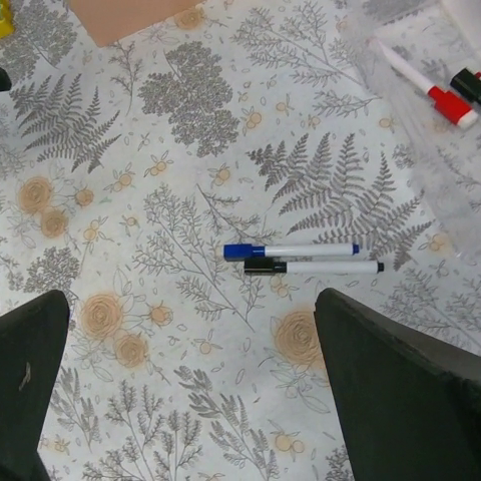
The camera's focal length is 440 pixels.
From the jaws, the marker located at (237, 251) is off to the right as seen in the photo.
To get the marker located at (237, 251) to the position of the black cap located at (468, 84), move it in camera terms 0.173 meters right, 0.127 meters up and 0.023 meters back.
